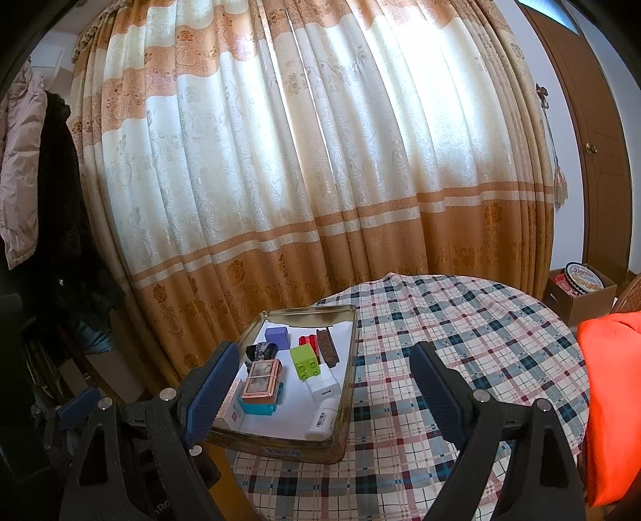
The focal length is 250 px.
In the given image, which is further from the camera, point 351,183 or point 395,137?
point 351,183

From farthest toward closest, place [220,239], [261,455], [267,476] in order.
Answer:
1. [220,239]
2. [261,455]
3. [267,476]

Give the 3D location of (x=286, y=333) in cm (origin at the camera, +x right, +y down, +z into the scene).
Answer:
(-6.4, 9.9, 41.6)

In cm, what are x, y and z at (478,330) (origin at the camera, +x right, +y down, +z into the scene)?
(26.4, 9.1, 35.0)

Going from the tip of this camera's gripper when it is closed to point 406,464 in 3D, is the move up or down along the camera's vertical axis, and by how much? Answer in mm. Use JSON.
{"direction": "down", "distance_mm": 157}

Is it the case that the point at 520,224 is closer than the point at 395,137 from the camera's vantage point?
No

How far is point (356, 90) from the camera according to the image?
22.67 inches

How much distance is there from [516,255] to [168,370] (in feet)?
5.357

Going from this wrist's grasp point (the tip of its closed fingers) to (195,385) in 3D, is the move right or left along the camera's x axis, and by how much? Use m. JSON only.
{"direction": "left", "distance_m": 0.048}

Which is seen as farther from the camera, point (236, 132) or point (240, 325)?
point (240, 325)

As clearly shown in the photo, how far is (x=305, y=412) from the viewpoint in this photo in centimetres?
28.3

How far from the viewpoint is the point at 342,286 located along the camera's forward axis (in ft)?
2.651

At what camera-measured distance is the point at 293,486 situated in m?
0.185

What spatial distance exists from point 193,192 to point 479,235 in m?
1.008

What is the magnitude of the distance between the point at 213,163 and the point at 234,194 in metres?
0.135

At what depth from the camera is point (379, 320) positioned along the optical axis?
46.7 centimetres

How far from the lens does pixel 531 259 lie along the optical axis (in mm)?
678

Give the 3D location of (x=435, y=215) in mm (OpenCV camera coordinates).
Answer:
(348, -188, 691)

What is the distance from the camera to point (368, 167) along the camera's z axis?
660mm

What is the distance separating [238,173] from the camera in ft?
2.367

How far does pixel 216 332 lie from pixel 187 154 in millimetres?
678

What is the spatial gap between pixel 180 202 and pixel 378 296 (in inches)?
29.00

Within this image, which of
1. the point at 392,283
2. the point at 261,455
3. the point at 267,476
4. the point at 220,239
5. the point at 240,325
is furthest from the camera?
the point at 240,325

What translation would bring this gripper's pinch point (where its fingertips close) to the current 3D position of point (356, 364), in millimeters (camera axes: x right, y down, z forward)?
(51, 103, 238)

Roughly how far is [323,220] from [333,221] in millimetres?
33

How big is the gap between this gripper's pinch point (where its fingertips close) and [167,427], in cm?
9.0

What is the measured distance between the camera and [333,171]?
2.236ft
